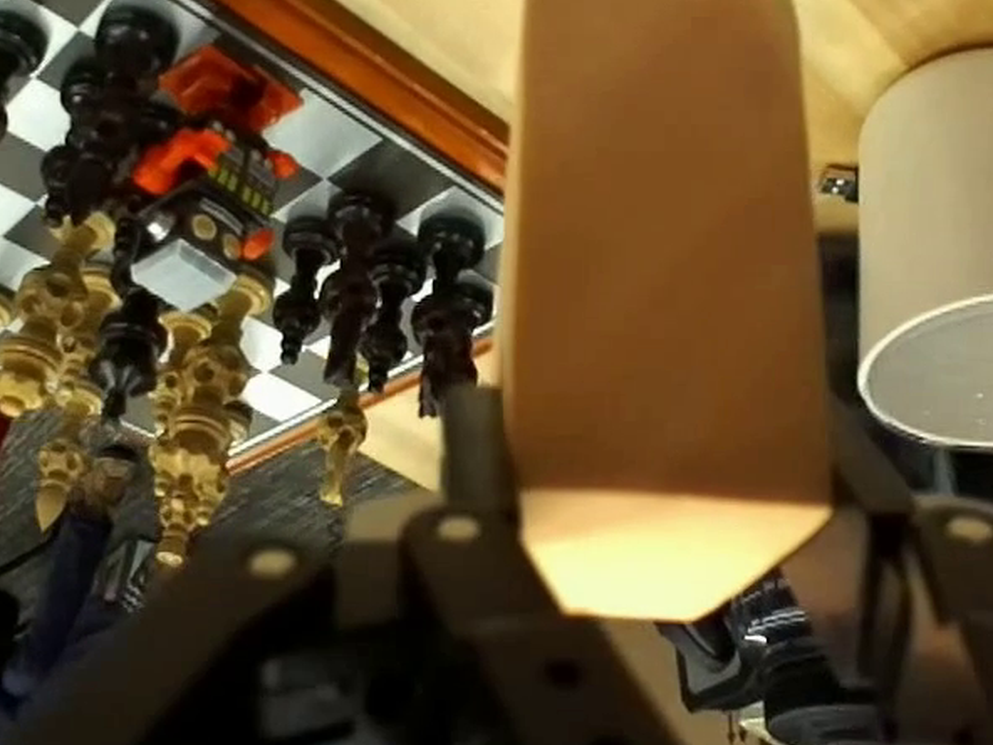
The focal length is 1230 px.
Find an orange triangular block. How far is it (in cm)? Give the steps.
Location: (668, 224)
Opposite edges: (499, 301), (821, 301)
Span in the image = 821 - 499 = 322 px
Real span ≈ 4.0 cm
Distance from the camera = focal length · real span / span in the image = 1230 · 4.0 / 322 = 15.3 cm
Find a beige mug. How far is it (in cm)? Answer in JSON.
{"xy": [978, 160], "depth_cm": 42.1}
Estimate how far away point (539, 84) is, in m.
0.165
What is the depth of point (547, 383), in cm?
14.8
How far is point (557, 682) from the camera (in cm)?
9.3
